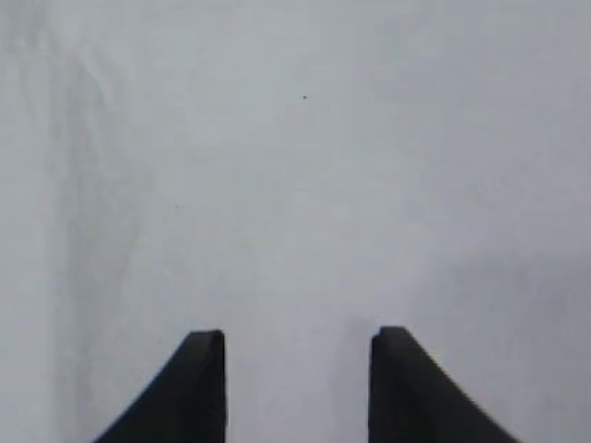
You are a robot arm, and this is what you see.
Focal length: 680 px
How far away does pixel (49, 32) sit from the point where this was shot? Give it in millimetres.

316

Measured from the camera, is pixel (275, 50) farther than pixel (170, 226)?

yes

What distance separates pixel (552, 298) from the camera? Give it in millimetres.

206

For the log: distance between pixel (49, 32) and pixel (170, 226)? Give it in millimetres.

137

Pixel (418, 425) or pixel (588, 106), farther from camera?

pixel (588, 106)

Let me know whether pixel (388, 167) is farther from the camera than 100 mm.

yes

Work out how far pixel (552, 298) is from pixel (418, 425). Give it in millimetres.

130

